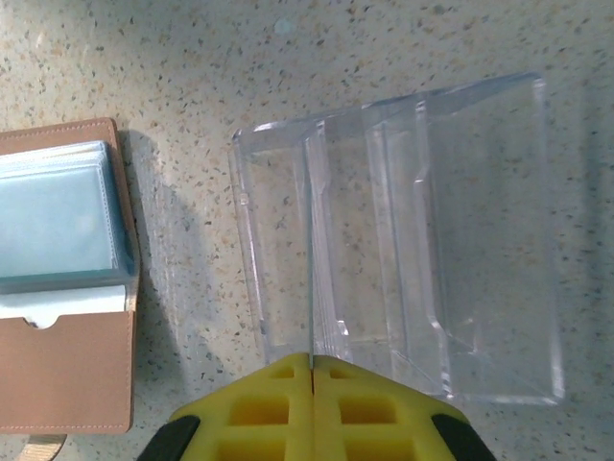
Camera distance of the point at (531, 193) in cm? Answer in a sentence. Seen from the camera, the point at (531, 193) lies at a depth of 16.9 cm.
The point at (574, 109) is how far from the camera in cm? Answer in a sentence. By my estimate, the point at (574, 109) is 16.3 cm from the camera.
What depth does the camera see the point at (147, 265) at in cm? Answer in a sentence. The point at (147, 265) appears at a camera distance of 20.0 cm.
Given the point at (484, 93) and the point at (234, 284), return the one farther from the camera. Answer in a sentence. For the point at (484, 93) versus the point at (234, 284), the deeper object is the point at (234, 284).
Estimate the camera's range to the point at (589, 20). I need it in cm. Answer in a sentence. The z-distance from the camera to the point at (589, 20) is 15.8 cm.
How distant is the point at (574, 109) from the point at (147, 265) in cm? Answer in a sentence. Going straight from the point at (147, 265) to the point at (574, 109) covers 21.8 cm.
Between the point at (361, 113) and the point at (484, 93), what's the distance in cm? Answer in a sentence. The point at (361, 113) and the point at (484, 93) are 5.5 cm apart.
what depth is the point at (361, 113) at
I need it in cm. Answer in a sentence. Along the camera's viewing axis, the point at (361, 113) is 17.6 cm out.
